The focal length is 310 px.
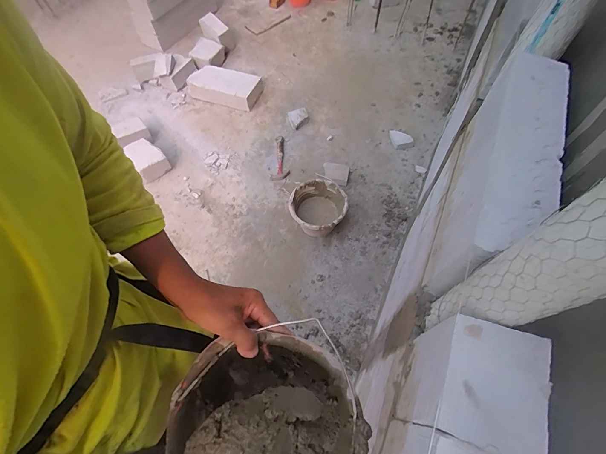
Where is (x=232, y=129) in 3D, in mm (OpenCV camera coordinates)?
(-409, -568, 1807)

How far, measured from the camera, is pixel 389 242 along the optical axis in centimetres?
141.6

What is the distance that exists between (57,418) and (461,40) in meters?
2.880

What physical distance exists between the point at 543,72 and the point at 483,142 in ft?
0.506

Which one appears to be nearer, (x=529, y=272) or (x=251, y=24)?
(x=529, y=272)

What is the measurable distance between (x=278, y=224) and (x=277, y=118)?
2.430ft

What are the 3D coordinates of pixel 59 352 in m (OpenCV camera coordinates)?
(-0.180, 0.093, 0.229)

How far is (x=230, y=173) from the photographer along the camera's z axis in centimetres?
163.6

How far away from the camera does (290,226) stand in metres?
1.475

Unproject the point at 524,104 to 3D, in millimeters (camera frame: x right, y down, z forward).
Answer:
(431, -239, 604)

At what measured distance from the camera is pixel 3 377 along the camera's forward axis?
18.9 centimetres

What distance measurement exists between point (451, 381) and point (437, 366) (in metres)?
0.043

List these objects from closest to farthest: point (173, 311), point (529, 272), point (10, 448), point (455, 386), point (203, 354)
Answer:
1. point (10, 448)
2. point (529, 272)
3. point (455, 386)
4. point (203, 354)
5. point (173, 311)

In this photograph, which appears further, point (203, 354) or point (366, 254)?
point (366, 254)

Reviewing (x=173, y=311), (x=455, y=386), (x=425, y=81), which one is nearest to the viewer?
(x=455, y=386)

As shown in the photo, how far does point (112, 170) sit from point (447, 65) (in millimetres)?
2472

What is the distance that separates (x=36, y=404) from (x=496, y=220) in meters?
0.527

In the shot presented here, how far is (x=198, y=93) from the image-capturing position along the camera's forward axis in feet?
6.296

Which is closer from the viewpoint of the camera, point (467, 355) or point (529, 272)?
point (529, 272)

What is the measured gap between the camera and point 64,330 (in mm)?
226

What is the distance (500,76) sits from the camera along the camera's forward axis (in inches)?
28.53

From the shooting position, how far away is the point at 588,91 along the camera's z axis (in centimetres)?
59.2

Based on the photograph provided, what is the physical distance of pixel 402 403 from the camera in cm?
45.3
